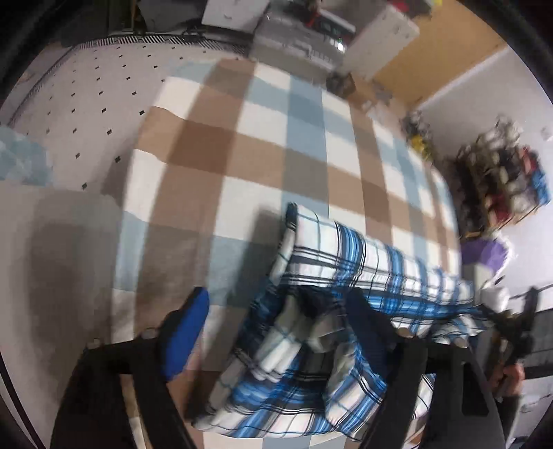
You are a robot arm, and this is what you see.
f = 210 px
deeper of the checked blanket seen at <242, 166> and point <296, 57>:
point <296, 57>
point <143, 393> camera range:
4.1 centimeters
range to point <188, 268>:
15.0 centimeters
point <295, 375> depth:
14.4 centimeters
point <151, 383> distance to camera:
4.5 centimeters
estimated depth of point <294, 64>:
78.6 centimeters
